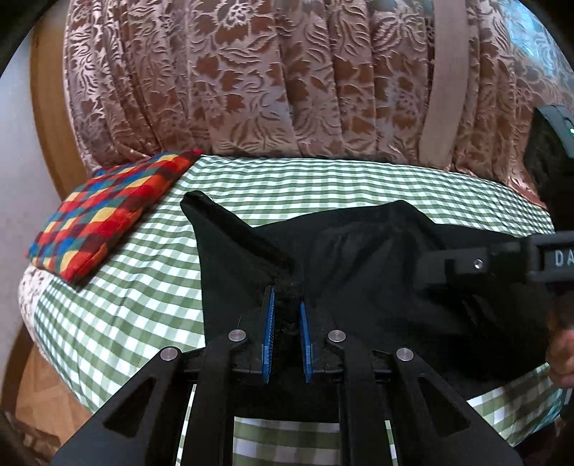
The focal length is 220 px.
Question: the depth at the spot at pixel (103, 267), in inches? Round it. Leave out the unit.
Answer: 10

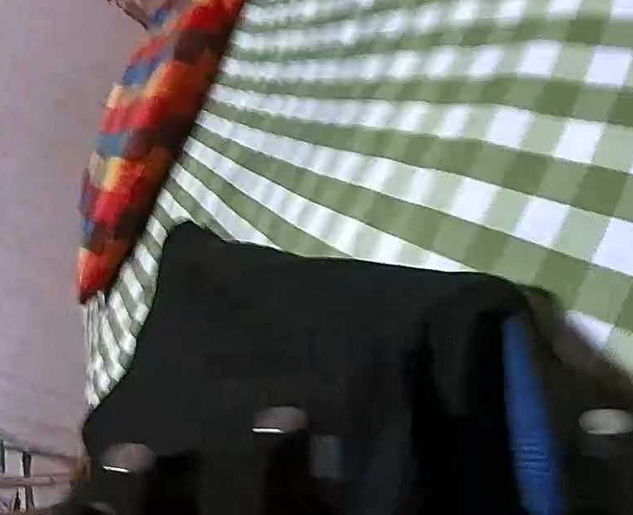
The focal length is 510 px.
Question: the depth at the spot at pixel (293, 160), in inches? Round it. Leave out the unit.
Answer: 12

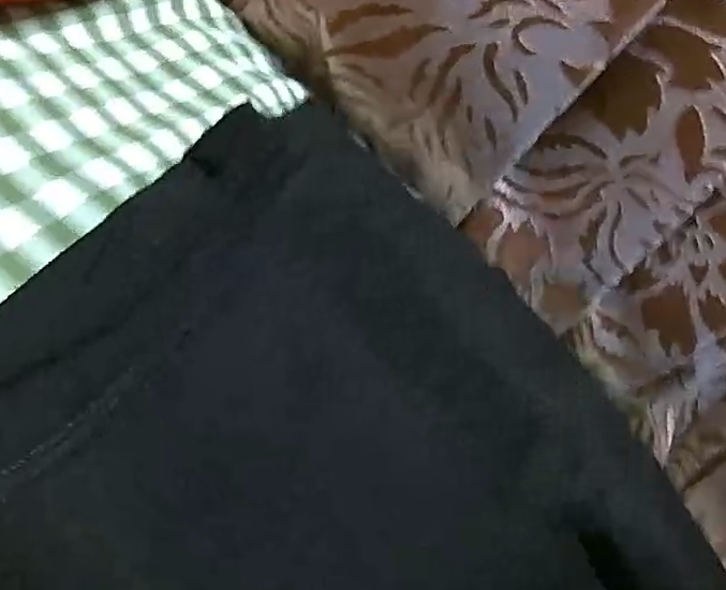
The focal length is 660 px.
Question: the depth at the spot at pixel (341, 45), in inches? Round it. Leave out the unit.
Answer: 18

